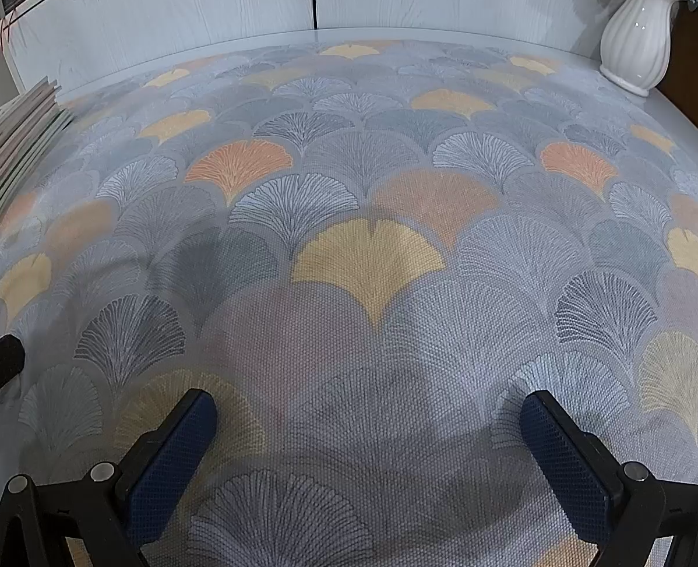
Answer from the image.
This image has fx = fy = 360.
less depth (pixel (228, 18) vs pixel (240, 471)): pixel (240, 471)
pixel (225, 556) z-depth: 7.6 centimeters
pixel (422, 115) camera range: 19.6 centimeters
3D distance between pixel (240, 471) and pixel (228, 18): 49.1 centimeters
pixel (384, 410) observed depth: 10.1 centimeters
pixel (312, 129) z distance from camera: 18.9 centimeters
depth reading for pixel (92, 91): 30.9 centimeters
